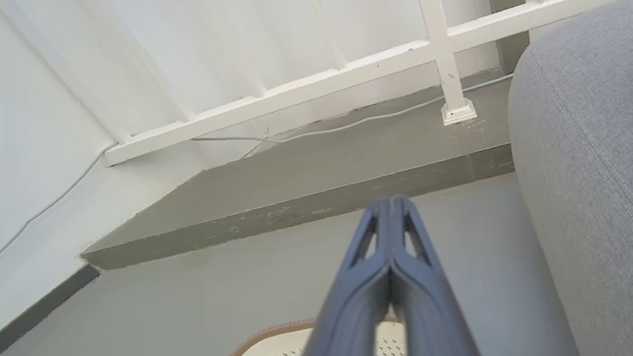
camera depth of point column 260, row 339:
51 centimetres
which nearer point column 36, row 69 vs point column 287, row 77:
point column 36, row 69
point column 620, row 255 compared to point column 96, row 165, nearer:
point column 620, row 255
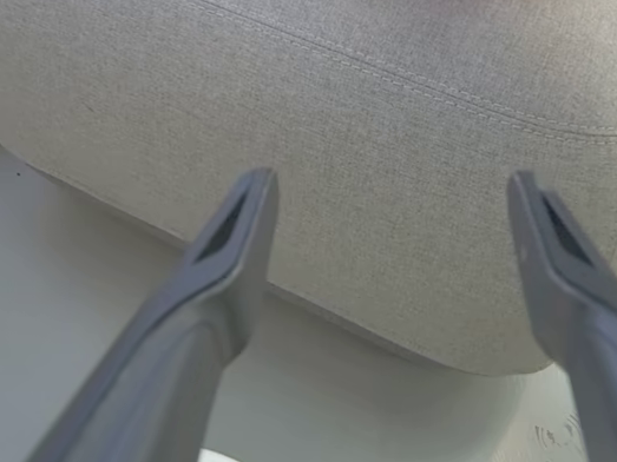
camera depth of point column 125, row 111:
39 centimetres
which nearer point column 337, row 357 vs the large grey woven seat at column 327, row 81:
the large grey woven seat at column 327, row 81
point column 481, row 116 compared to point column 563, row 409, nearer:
point column 481, row 116
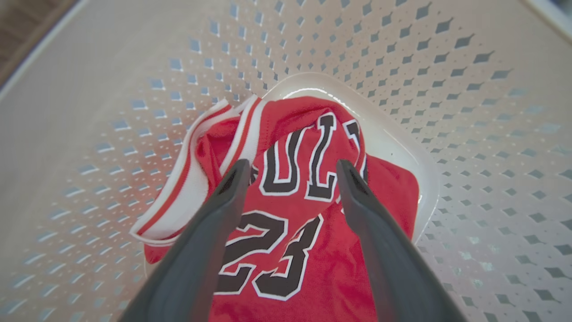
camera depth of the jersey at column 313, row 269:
15 centimetres
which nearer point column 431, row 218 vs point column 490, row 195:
point column 490, row 195
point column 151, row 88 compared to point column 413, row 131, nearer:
point column 151, row 88
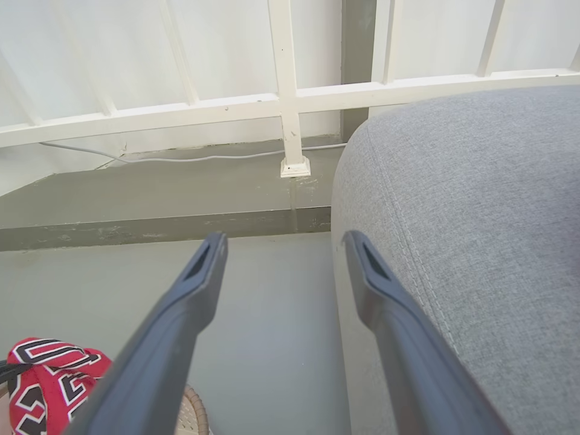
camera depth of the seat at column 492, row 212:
19 centimetres
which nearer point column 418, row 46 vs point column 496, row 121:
point column 496, row 121
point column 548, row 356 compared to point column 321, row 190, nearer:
point column 548, row 356
